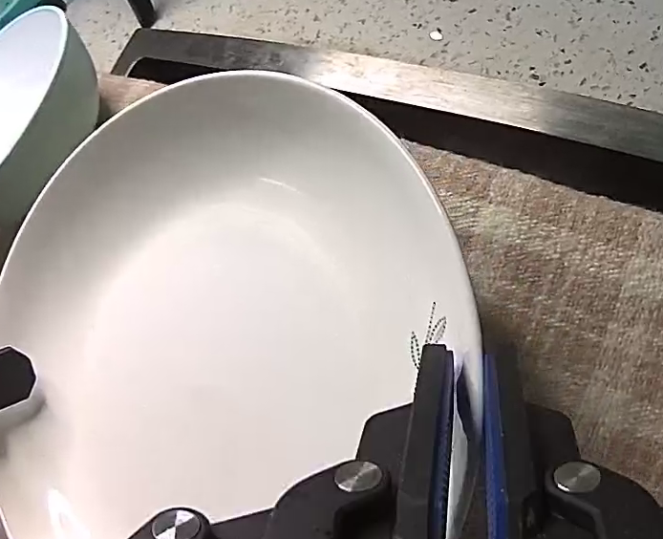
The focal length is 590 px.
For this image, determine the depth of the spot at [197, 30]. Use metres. It's about 0.321 metres away.
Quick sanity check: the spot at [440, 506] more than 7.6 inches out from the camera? No.
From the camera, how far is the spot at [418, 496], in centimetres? Close to 7.9 centimetres.
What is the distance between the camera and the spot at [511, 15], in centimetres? I'd say 23.3 centimetres.
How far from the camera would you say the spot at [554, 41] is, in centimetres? 22.0 centimetres.
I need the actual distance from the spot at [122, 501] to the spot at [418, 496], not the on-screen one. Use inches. approx 5.2 inches
